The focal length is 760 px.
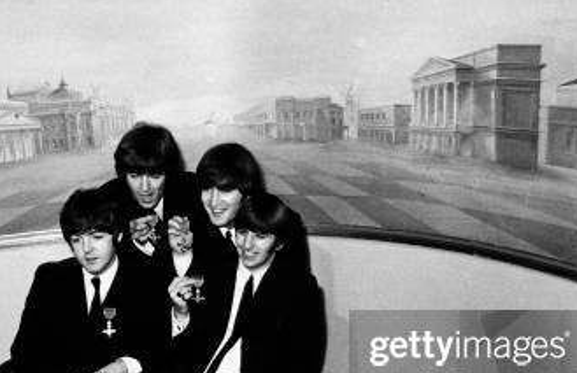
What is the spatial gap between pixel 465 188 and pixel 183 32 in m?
1.72

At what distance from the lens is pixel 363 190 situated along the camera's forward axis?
4.20 metres

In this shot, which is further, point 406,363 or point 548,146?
point 406,363

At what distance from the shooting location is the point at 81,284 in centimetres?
289

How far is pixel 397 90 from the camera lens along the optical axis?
3.97 metres

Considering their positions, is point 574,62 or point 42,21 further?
point 42,21

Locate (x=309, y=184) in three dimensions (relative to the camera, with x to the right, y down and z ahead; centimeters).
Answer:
(12, -1, 432)

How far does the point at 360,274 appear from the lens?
4127 mm

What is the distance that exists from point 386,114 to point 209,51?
104 cm

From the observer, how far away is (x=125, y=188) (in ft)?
11.0

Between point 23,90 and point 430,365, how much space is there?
2604 mm

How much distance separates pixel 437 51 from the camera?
3801 mm

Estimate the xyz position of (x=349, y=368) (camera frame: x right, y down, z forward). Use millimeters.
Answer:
(347, 1031, 4257)

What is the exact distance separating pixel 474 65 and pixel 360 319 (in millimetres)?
1460

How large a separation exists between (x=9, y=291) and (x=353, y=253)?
1.87 meters

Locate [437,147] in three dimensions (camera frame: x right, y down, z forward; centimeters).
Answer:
(76, -19, 395)

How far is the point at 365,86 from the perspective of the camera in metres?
4.04

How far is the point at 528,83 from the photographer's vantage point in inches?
139

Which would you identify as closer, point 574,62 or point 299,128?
point 574,62

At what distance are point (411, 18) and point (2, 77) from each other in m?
2.09

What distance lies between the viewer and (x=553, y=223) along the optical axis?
11.3 feet
